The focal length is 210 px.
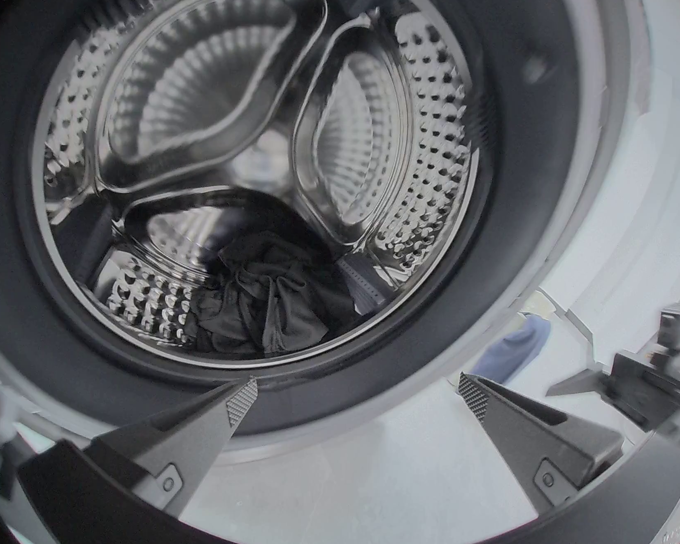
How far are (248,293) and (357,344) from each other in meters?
0.144

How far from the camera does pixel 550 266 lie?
15.2 cm

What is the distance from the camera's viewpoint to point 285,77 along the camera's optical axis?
0.200m

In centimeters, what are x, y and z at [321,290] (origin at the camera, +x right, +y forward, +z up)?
(-2.5, 28.8, -2.5)

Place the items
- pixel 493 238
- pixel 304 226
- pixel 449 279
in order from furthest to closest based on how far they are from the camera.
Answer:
1. pixel 304 226
2. pixel 449 279
3. pixel 493 238

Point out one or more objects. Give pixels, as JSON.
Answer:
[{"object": "dark garment", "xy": [267, 302]}, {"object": "drum", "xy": [354, 122]}]

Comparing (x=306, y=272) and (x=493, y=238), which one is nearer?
(x=493, y=238)

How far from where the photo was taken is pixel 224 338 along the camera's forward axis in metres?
0.234

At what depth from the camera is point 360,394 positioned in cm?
19.2

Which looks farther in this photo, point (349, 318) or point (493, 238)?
point (349, 318)

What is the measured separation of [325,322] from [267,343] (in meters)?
0.074

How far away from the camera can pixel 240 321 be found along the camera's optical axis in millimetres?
245

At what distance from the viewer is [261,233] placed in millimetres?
317

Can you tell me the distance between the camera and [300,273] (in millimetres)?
287

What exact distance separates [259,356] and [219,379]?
5.2 centimetres

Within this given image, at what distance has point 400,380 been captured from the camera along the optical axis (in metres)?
0.186

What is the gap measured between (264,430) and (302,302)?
0.150 m

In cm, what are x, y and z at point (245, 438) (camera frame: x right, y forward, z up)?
(-8.2, 14.6, -14.0)
